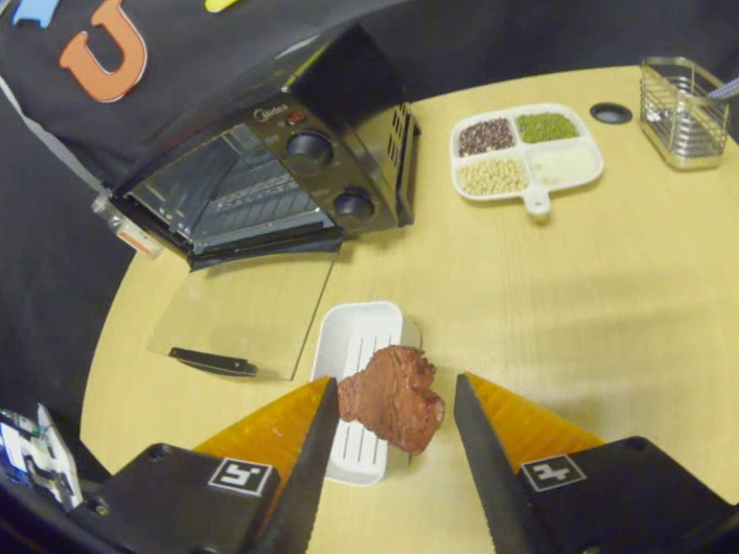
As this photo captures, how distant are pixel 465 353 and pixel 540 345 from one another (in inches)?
2.22

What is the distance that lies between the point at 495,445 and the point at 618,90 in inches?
19.26

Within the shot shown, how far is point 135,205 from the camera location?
1.165 ft

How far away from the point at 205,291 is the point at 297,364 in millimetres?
224

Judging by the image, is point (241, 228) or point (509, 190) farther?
point (241, 228)

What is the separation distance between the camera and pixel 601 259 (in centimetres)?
22.0

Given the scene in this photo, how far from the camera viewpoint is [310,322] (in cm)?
33.3

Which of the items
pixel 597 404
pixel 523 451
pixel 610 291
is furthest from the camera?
pixel 610 291

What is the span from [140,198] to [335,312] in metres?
0.329

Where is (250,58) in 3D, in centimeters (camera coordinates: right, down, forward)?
(-23.9, -46.0, 46.9)

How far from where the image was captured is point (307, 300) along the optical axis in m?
0.349

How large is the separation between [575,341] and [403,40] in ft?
1.838

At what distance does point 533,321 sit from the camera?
0.226 meters

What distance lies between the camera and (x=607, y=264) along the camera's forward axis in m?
0.215

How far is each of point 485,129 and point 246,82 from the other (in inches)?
11.00

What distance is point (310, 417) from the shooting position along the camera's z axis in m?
0.112

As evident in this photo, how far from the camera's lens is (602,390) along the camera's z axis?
171mm

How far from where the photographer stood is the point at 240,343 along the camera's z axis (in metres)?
0.363

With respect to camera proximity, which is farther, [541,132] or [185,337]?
[185,337]

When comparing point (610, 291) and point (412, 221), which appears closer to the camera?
point (610, 291)

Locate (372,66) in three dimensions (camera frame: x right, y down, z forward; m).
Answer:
(-0.002, -0.268, 0.306)

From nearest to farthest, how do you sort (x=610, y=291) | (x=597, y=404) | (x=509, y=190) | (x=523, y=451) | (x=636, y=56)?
(x=523, y=451), (x=597, y=404), (x=610, y=291), (x=509, y=190), (x=636, y=56)

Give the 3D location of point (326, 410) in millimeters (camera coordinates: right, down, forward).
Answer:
(-18, 61, 123)
